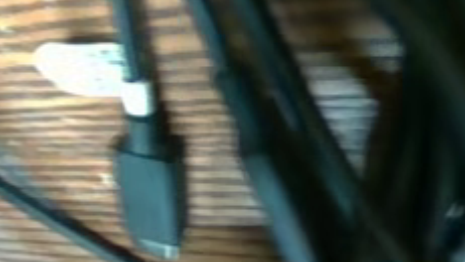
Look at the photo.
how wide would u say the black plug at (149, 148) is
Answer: 0.013 m
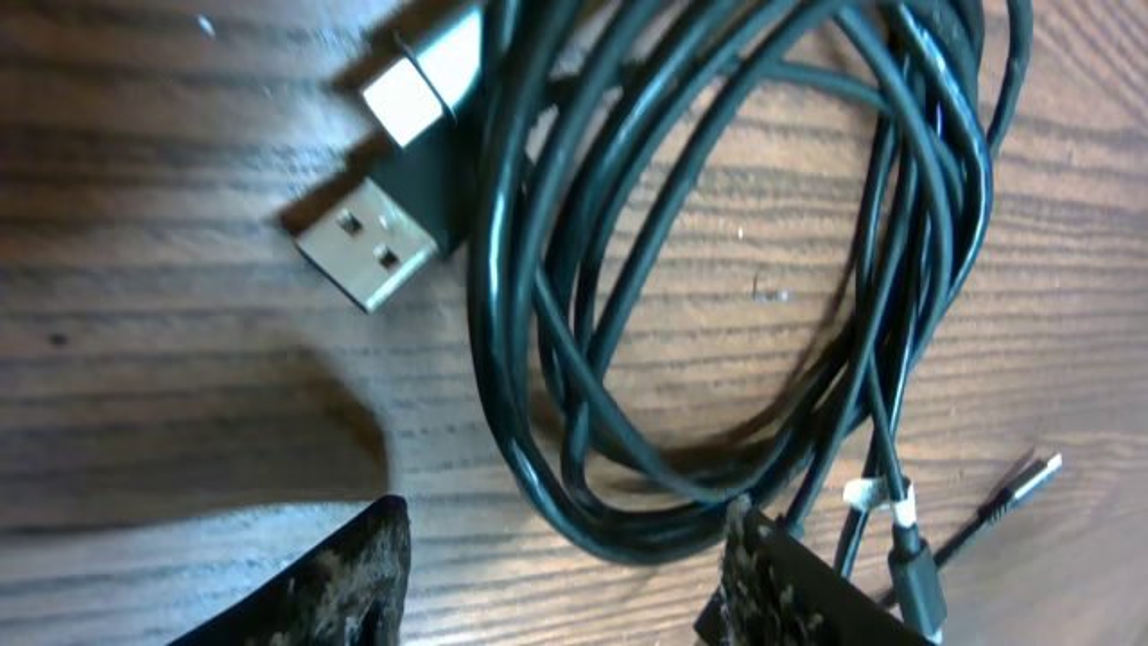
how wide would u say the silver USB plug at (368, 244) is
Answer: 0.012 m
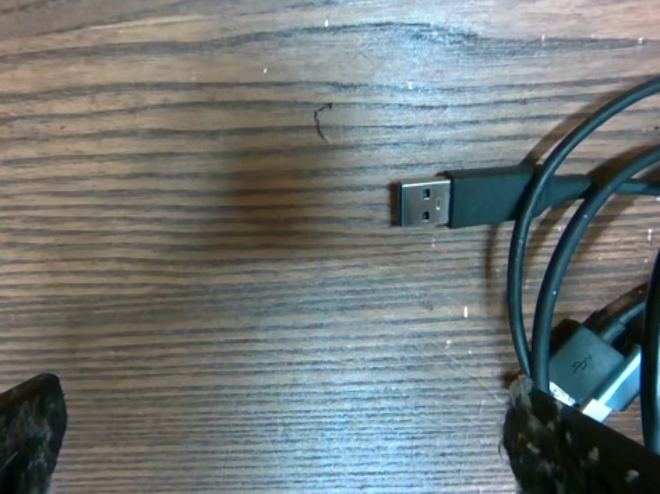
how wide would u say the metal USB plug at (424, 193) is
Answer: 0.014 m
